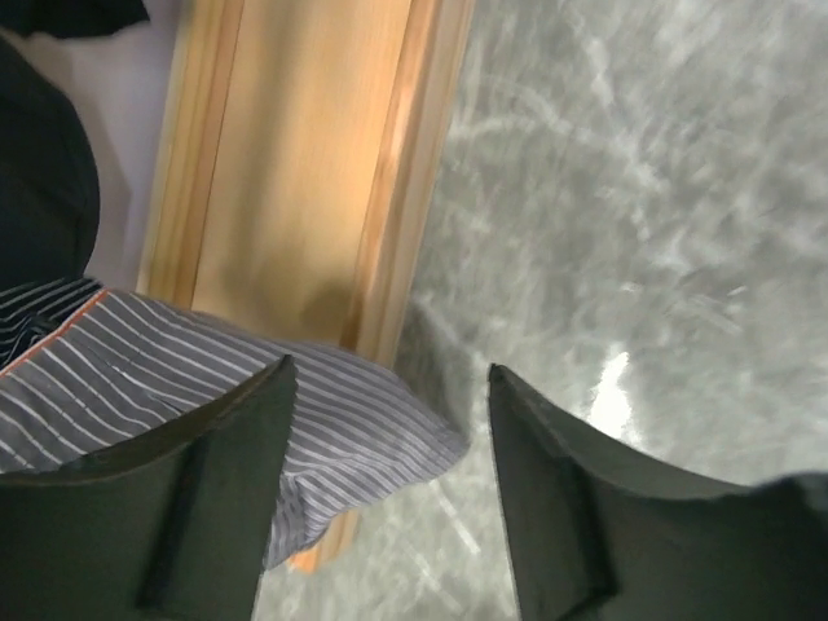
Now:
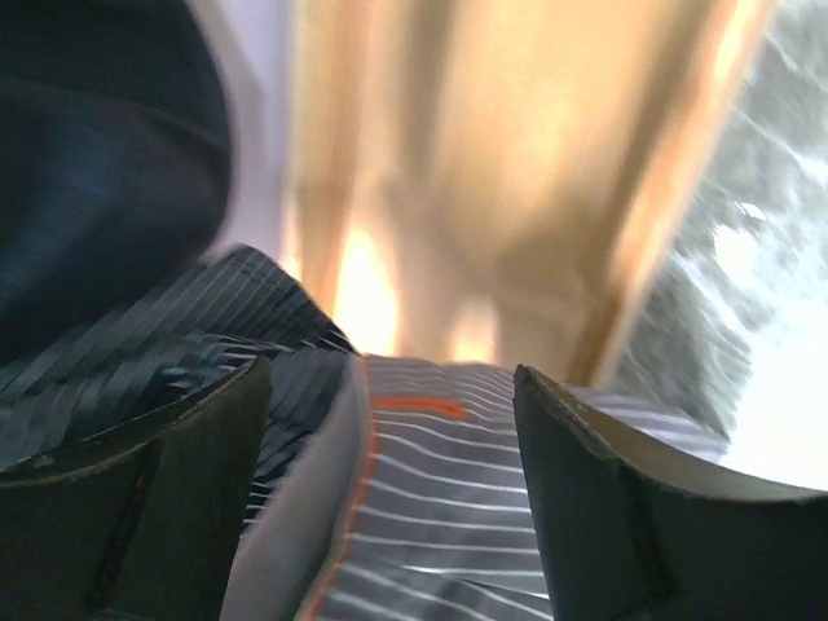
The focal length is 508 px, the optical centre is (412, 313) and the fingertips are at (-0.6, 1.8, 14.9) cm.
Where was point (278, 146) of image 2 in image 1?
[137, 233]
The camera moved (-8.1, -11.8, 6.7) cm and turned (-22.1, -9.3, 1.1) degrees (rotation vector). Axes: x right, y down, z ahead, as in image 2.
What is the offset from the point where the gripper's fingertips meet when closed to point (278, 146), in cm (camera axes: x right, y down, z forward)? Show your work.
In image 1: (137, 233)
Lens distortion: small
With the camera's turn undone = (137, 233) rotated by (22.1, 9.3, -1.1) degrees = (203, 28)
Parallax in y = 28 - 146 = -118 px
Pixels from centre = 28 - 313 = -285 px
Depth = (focal length * move down - pixels from centre * move ahead) / parallax = (508 * (-11.8) - (-285) * 6.7) / (-118) = (-5994.4 - (-1909.5)) / (-118) = -4084.9 / (-118) = 34.6 cm
Right of the camera = (x - centre x) * depth / focal length = (278 - 412) * 34.6 / 508 = -9.1 cm
Down from the camera = (y - centre y) * depth / focal length = (146 - 313) * 34.6 / 508 = -11.4 cm
Offset = (right, down, depth) - fingertips = (-9.1, -11.4, 34.6) - (-0.6, 1.8, 14.9) = (-8.5, -13.2, 19.7) cm
Between the fingers? no
